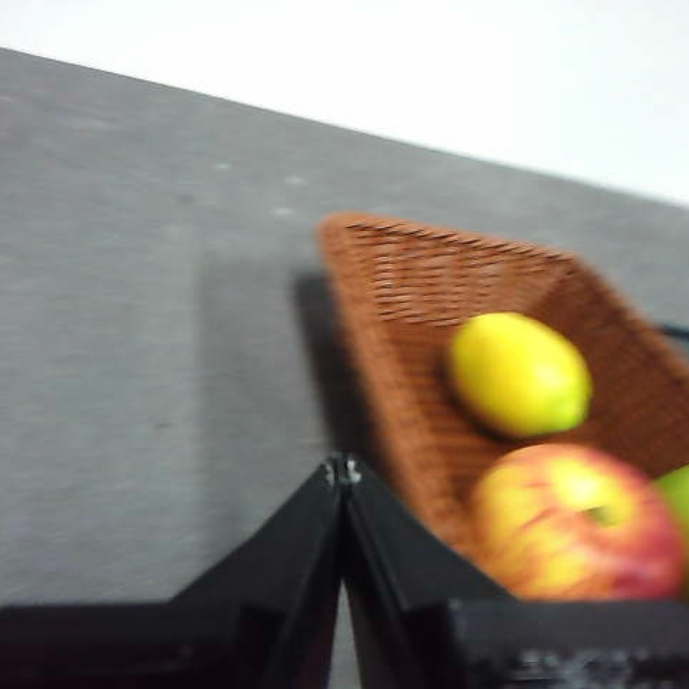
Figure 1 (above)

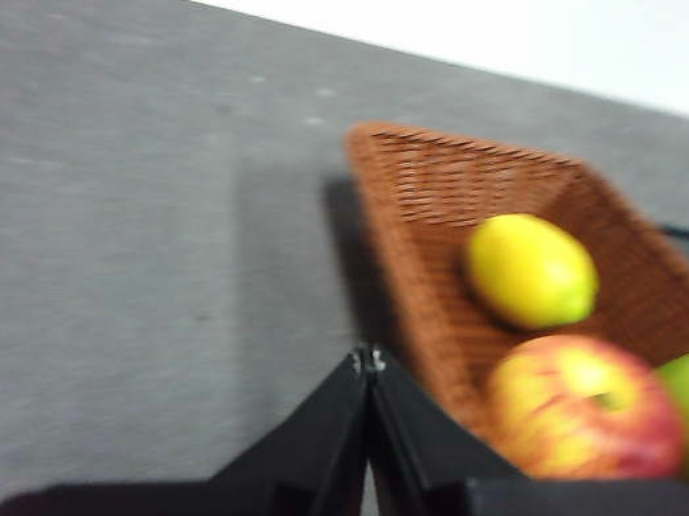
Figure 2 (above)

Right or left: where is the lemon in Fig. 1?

right

